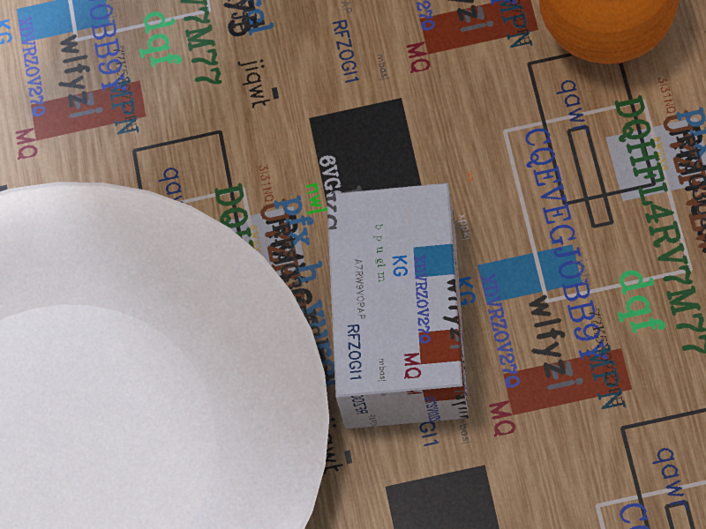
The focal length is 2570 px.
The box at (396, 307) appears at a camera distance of 1.149 m.
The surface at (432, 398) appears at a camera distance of 1.140 m.
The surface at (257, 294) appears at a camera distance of 1.180 m.
